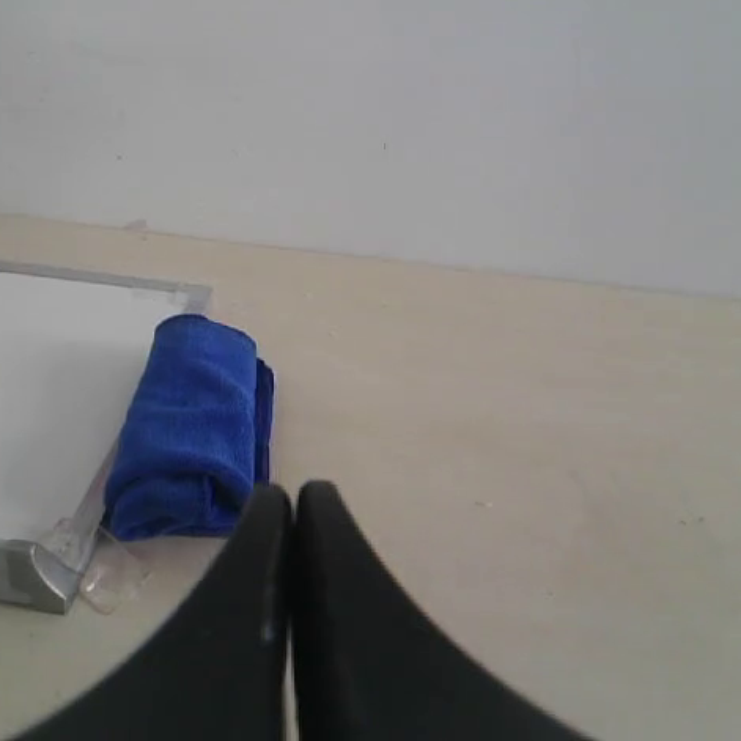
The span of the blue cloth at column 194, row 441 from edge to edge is 8cm.
